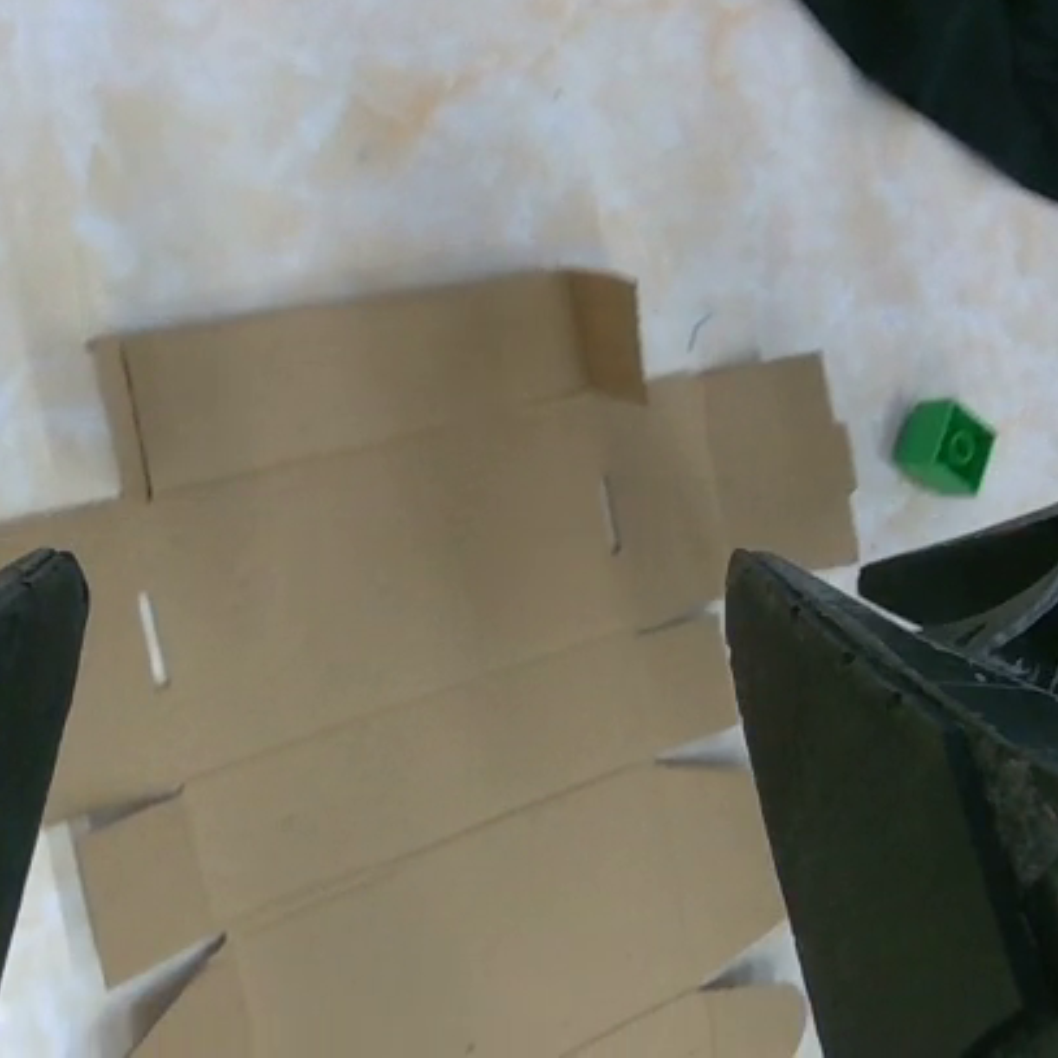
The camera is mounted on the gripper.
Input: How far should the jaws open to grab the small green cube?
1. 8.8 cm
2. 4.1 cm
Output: 2
